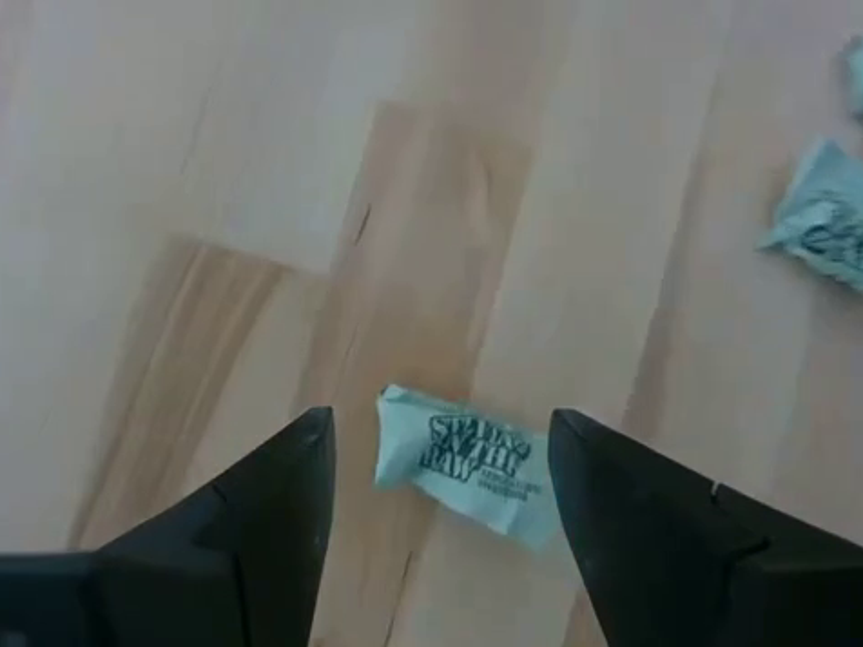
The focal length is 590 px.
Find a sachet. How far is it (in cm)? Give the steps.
Pixel: (465, 461)
Edges: (452, 510), (487, 415)
Size in pixels = sqrt((487 - 452)**2 + (510 - 415)**2) = 101 px
Actual size ~ 2.6 cm
Distance = focal length * actual size / size in pixels = 590 * 2.6 / 101 = 15.2 cm
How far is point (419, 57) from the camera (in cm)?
15.4
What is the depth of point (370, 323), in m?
0.15
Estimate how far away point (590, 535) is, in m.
0.09
